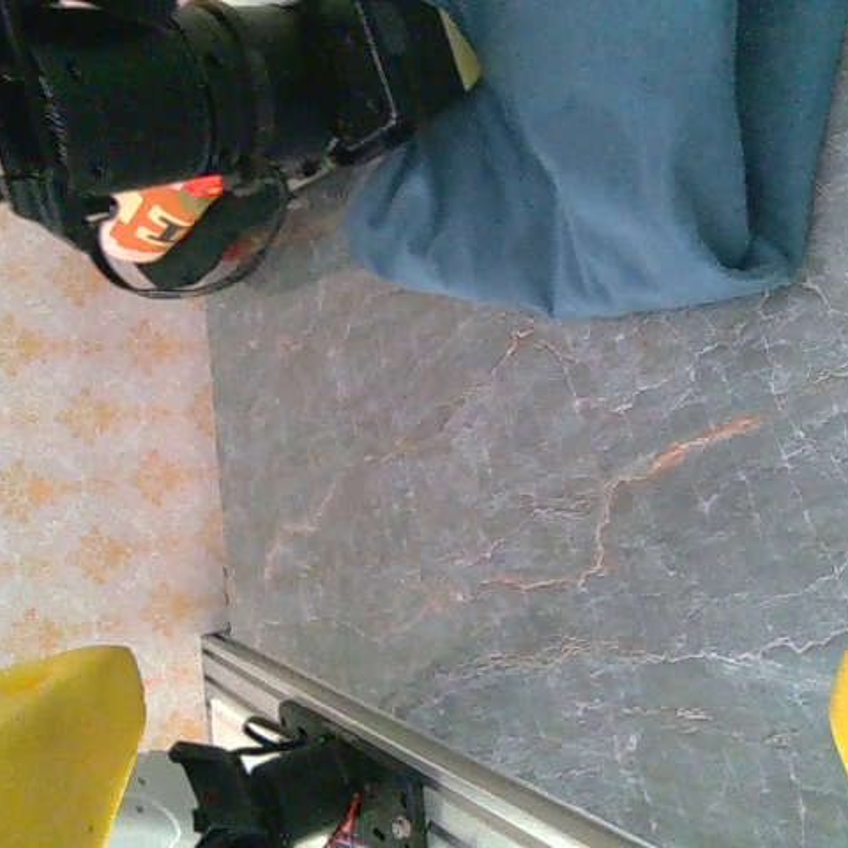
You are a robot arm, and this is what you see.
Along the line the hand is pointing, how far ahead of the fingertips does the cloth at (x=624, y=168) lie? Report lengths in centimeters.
19.6 cm
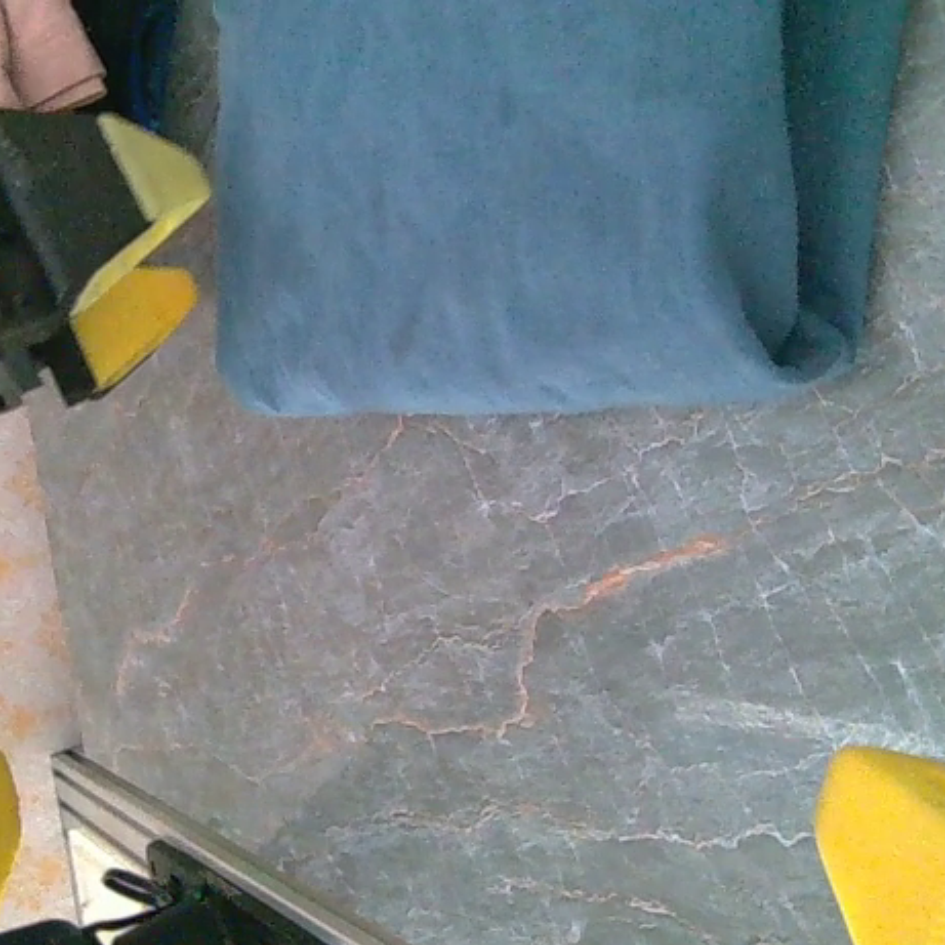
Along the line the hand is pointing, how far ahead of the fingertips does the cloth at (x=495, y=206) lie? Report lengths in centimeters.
17.8 cm
